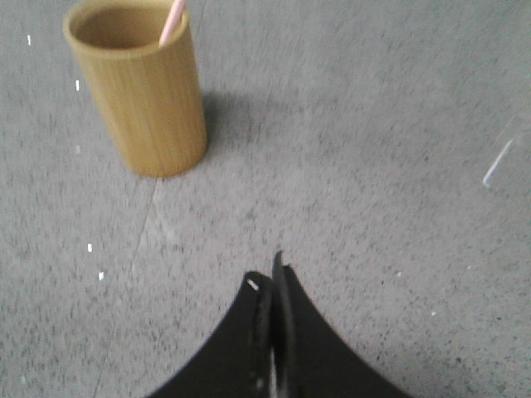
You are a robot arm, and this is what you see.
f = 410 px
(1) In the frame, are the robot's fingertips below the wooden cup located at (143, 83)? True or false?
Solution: true
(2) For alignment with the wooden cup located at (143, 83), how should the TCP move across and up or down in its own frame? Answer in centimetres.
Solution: left 8.4 centimetres / up 4.1 centimetres
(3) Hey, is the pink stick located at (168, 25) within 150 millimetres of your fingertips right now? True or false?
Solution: false
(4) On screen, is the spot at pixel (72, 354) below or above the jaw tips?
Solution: below
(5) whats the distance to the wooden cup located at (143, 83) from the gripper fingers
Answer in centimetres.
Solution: 20.3 centimetres
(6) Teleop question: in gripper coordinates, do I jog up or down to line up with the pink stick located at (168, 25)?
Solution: up
